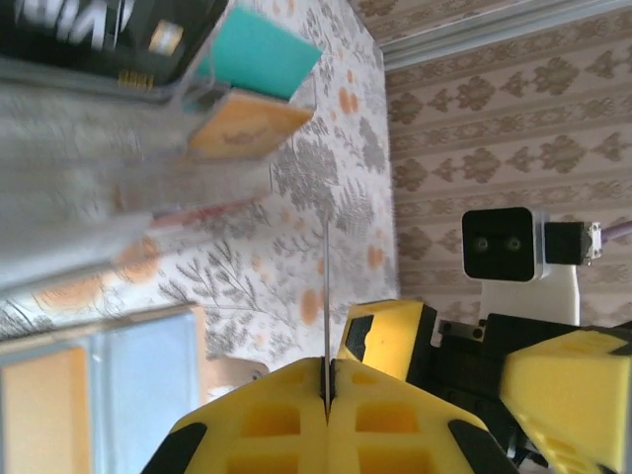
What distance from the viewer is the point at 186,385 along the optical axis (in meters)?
0.25

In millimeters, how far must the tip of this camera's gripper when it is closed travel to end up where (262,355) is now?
260

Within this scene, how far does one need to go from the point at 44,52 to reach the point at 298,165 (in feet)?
1.03

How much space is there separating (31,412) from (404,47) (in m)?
0.82

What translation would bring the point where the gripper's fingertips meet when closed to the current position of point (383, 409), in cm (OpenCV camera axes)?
(1.0, -0.3, -2.3)

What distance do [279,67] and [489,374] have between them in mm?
198

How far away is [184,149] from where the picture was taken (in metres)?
0.19

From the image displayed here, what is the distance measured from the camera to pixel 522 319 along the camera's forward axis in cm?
19.7

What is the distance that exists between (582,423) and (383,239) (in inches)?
22.04

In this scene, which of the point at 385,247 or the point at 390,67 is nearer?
the point at 385,247

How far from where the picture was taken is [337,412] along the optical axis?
0.217ft

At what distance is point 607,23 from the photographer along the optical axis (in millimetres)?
645

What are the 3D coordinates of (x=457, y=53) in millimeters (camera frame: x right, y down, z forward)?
(274, -364, 756)

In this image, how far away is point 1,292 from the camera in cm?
17.0

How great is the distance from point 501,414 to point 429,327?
0.06 metres

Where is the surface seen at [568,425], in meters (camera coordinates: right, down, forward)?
(0.076, 0.057, 0.116)

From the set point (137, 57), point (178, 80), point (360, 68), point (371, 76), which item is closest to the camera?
point (137, 57)

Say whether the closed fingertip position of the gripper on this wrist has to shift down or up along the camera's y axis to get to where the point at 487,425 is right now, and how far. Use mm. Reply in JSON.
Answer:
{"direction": "down", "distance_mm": 59}

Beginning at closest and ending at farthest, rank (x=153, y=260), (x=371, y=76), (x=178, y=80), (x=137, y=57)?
1. (x=137, y=57)
2. (x=178, y=80)
3. (x=153, y=260)
4. (x=371, y=76)

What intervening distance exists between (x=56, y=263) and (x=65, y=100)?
70mm

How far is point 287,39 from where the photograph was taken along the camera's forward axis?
0.643 ft

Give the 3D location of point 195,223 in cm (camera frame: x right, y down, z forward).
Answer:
(-9.0, -1.0, 27.7)

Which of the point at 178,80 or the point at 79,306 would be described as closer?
the point at 178,80

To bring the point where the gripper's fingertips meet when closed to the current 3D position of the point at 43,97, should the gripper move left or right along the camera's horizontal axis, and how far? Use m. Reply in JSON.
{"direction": "left", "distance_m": 0.094}

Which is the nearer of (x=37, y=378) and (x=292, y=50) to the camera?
(x=37, y=378)

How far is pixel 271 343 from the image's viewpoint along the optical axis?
35.3 cm

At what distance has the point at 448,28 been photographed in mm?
731
